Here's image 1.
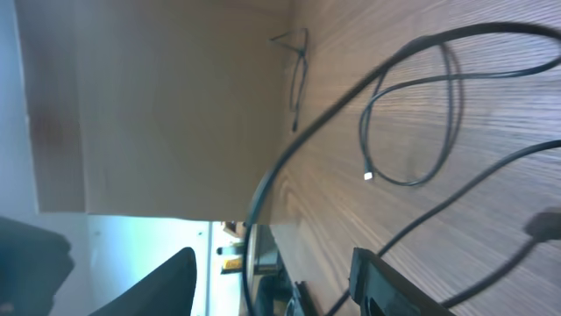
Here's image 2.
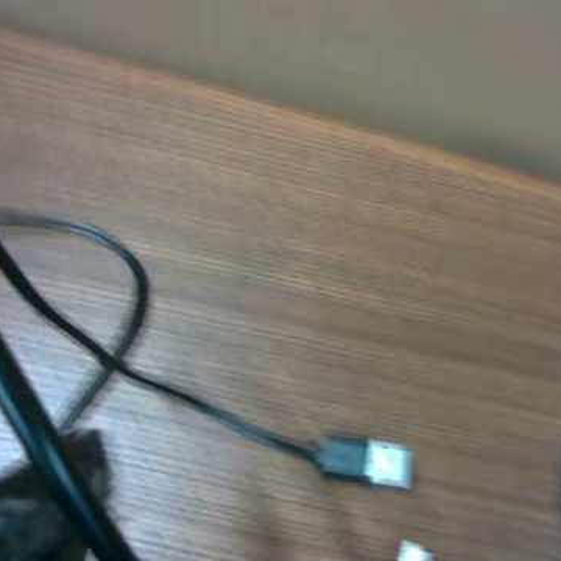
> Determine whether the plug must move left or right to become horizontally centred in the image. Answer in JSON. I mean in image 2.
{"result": "left"}
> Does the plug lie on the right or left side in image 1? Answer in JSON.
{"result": "right"}
